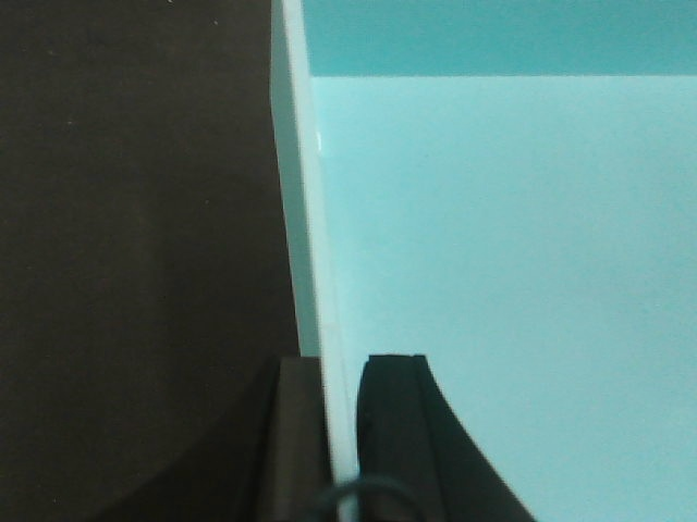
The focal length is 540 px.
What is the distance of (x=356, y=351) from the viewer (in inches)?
8.32

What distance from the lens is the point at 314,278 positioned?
0.113 metres

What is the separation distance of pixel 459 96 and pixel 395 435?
0.607 feet

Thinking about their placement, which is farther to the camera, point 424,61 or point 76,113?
point 76,113

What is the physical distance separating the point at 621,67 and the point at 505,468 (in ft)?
0.605

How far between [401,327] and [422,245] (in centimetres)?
3.4

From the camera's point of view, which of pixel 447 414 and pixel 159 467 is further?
pixel 159 467

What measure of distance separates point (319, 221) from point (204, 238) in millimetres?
416

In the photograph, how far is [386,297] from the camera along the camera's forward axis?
0.701ft

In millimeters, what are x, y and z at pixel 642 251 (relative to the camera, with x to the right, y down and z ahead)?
(131, 6, 233)

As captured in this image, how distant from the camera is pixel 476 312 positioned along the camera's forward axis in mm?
213

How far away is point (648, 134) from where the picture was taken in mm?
248

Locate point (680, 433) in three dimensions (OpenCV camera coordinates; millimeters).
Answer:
(139, 79, 218)

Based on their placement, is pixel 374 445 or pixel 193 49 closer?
pixel 374 445

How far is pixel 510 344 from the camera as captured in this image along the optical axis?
0.212 meters

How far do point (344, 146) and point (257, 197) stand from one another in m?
0.330

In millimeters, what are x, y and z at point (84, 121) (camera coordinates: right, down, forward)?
(-257, -120, 556)

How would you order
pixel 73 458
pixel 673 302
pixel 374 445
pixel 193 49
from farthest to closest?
pixel 193 49
pixel 73 458
pixel 673 302
pixel 374 445

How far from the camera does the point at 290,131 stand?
0.145 metres

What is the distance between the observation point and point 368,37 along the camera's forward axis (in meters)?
0.215

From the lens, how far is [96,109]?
56.7 cm

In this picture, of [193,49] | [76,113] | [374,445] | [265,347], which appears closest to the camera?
[374,445]

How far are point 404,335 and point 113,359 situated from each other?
12.27 inches
